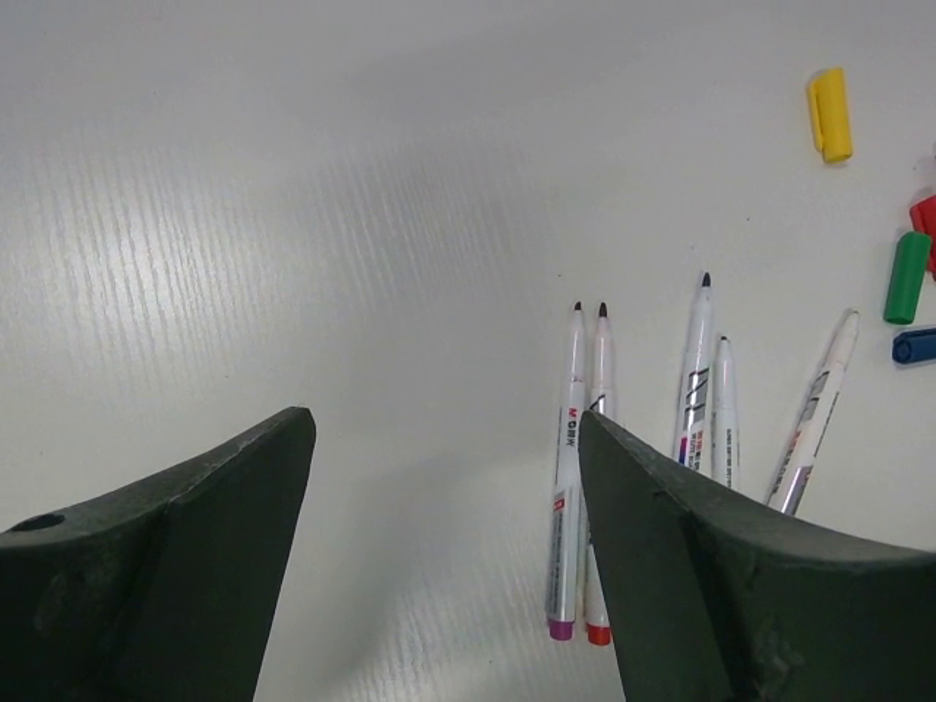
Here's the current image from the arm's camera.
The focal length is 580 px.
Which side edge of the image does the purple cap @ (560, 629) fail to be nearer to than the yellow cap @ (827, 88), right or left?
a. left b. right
b.

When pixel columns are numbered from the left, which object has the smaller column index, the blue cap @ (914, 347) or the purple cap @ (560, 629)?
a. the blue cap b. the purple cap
b.

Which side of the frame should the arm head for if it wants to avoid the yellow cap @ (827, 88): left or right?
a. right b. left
b.

